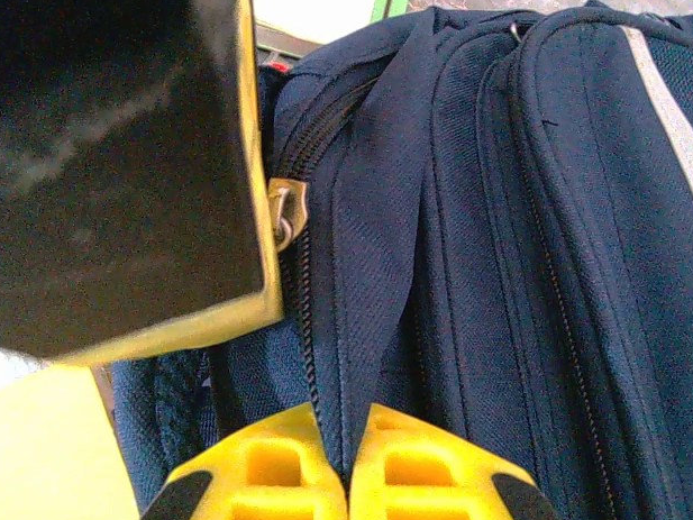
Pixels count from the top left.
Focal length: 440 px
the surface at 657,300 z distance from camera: 115 millimeters
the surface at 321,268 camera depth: 85 millimeters
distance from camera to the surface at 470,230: 117 millimeters
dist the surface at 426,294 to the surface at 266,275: 60 millimeters
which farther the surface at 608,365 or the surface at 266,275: the surface at 608,365
